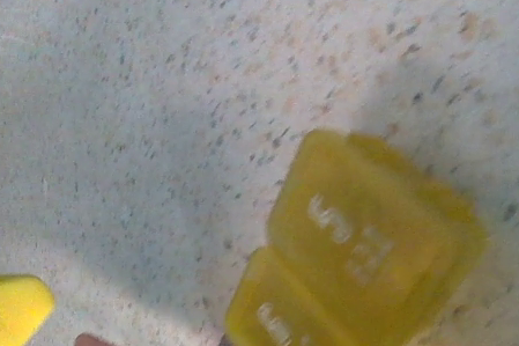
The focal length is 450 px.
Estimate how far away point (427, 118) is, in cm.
9.8
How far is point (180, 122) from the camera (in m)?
0.169
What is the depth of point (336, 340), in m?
0.088
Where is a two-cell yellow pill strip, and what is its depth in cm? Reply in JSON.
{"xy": [347, 282], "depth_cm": 8.6}
